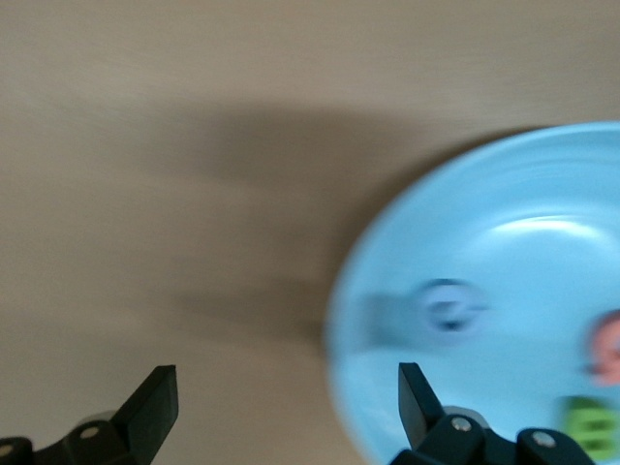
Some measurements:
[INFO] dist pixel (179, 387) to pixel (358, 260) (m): 0.142
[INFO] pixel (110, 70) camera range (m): 0.183
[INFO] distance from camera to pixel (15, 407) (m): 0.252
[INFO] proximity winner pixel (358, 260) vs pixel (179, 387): pixel (358, 260)
